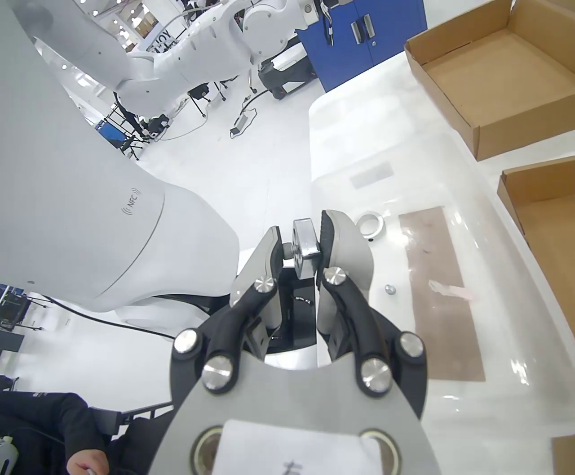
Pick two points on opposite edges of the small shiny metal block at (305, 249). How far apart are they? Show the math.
True size ≈ 3.3 cm
Edges: (301, 219), (310, 277)
Size in the image = √((310 − 301)² + (277 − 219)²) = 59 px
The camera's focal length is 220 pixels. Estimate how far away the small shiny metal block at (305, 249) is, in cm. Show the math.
Distance from the camera = focal length × true size / size in the image = 220 × 3.3 / 59 = 12.3 cm
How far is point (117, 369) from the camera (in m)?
1.45
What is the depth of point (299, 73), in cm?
195.9
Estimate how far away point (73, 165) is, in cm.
21.8
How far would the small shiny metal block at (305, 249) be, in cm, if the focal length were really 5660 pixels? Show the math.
Distance from the camera = focal length × true size / size in the image = 5660 × 3.3 / 59 = 316.6 cm
